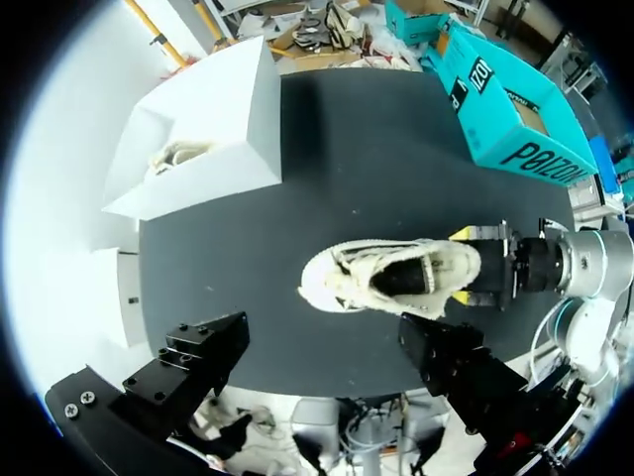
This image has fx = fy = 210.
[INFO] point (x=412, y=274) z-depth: 24.2 centimetres.
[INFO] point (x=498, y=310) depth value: 28.0 centimetres.
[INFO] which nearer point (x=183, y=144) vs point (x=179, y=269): Point (x=183, y=144).
